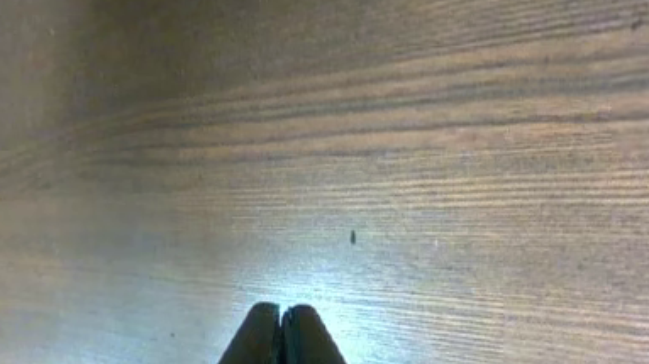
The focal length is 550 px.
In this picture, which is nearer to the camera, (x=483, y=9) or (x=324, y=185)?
(x=483, y=9)

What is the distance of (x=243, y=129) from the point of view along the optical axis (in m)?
0.271

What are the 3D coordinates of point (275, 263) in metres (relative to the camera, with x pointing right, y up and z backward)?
(-0.025, -0.040, -0.281)

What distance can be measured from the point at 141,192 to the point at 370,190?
0.159 metres

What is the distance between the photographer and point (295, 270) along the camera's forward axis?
273mm

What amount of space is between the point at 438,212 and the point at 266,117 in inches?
3.61

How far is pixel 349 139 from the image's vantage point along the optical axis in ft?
0.782

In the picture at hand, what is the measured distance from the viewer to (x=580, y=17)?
17.9cm

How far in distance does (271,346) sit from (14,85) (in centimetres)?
39.4

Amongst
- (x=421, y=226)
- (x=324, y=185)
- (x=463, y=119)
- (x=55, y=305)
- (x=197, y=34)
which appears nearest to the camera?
(x=463, y=119)

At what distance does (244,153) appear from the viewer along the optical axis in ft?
0.900

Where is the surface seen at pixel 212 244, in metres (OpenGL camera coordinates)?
(-0.062, -0.034, -0.303)

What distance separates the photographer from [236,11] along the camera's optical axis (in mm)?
256

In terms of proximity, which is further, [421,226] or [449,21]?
[421,226]

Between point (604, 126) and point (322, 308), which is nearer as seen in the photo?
point (604, 126)

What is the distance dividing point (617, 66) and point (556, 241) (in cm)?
6.3

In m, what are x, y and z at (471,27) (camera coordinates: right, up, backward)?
(0.053, 0.056, -0.198)

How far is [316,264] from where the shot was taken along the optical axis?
26.6cm

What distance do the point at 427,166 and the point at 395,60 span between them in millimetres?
44

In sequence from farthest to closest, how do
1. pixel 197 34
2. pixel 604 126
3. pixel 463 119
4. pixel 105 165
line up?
pixel 105 165, pixel 197 34, pixel 463 119, pixel 604 126

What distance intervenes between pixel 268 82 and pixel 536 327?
15.0 cm

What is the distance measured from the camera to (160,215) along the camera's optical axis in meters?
0.324

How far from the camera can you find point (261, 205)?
27.6cm
